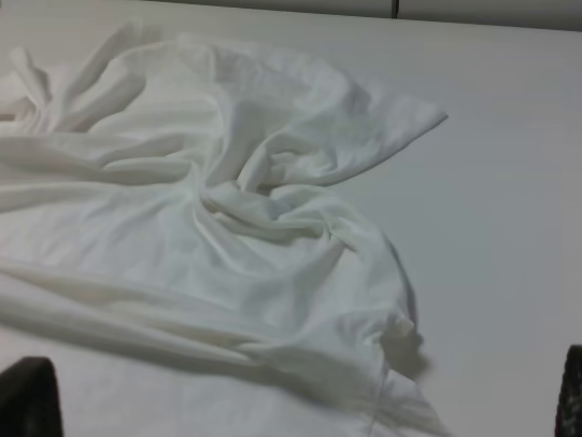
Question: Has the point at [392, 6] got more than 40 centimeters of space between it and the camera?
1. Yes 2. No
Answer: 1

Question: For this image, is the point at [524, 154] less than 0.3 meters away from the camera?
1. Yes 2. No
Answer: 2

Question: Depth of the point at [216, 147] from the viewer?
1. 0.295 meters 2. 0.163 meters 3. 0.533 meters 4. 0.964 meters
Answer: 3

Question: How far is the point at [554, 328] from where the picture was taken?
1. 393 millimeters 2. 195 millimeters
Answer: 1

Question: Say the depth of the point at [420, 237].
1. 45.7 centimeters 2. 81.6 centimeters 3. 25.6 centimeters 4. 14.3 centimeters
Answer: 1

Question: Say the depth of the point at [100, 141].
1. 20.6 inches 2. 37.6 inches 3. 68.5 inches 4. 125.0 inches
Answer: 1

